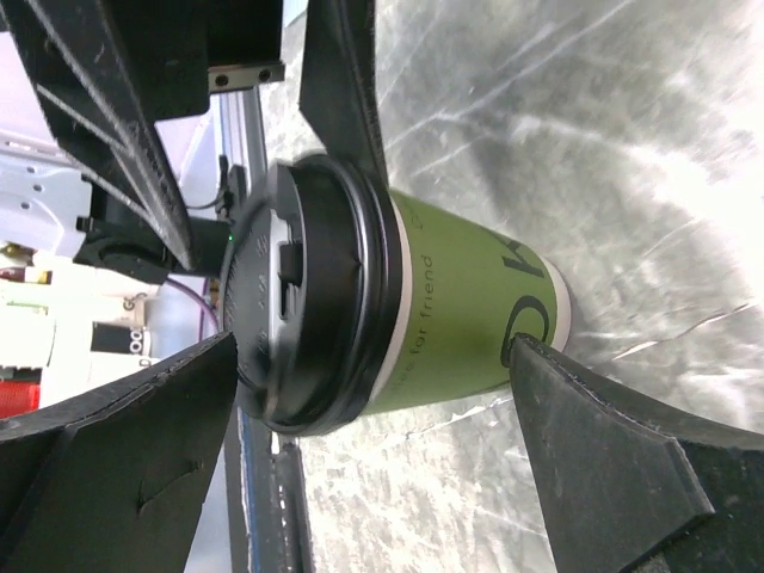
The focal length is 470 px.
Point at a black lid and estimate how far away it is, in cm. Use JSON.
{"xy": [312, 271], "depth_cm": 11.3}
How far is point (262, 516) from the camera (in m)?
0.396
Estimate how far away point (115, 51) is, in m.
0.132
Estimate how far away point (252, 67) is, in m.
0.208
